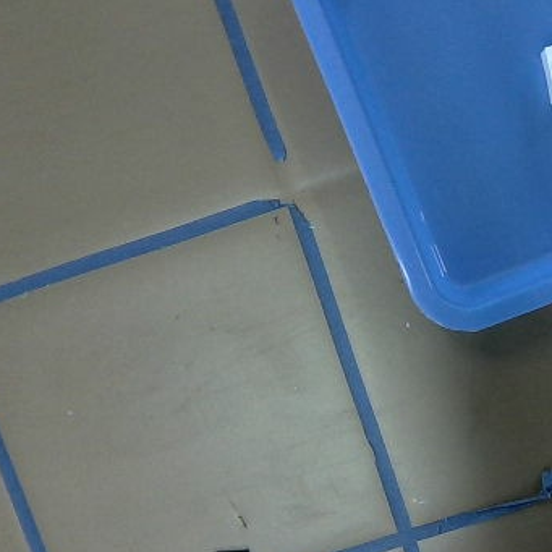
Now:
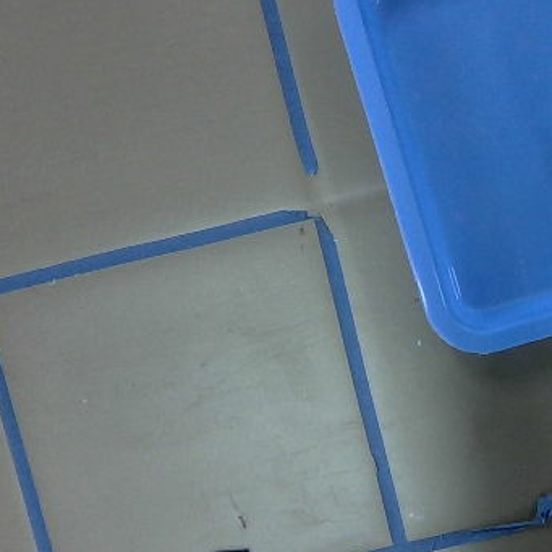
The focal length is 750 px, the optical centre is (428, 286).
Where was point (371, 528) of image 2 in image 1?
[374, 517]
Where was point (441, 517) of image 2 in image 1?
[444, 500]
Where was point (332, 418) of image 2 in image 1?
[325, 409]
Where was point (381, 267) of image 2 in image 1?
[361, 251]
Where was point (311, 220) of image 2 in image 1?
[285, 208]
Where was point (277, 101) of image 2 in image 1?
[238, 86]
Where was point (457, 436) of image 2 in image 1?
[454, 416]
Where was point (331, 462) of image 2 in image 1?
[327, 453]
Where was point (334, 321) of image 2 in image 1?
[317, 310]
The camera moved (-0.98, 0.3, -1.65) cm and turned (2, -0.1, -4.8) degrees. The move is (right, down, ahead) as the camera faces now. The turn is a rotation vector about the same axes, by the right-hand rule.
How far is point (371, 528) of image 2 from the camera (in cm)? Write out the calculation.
In image 1: (374, 517)
Lens distortion: small
Without the rotation = (374, 517) rotated by (-2, 0.1, 4.8) degrees = (354, 541)
Disparity in x = 354 - 371 = -17 px
Pixels from centre = 354 - 428 = -74 px
Depth = (focal length · move right - pixels from centre · move ahead) / disparity = (750 · (-0.98) - (-74) · (-1.65)) / (-17) = (-735 - 122.1) / (-17) = -857.1 / (-17) = 50.4 cm
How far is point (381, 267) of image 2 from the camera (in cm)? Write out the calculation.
In image 1: (361, 251)
Lens distortion: small
Without the rotation = (361, 251) rotated by (-2, 0.1, 4.8) degrees = (364, 272)
Disparity in x = 364 - 381 = -17 px
Pixels from centre = 364 - 428 = -64 px
Depth = (focal length · move right - pixels from centre · move ahead) / disparity = (750 · (-0.98) - (-64) · (-1.65)) / (-17) = (-735 - 105.6) / (-17) = -840.6 / (-17) = 49.4 cm
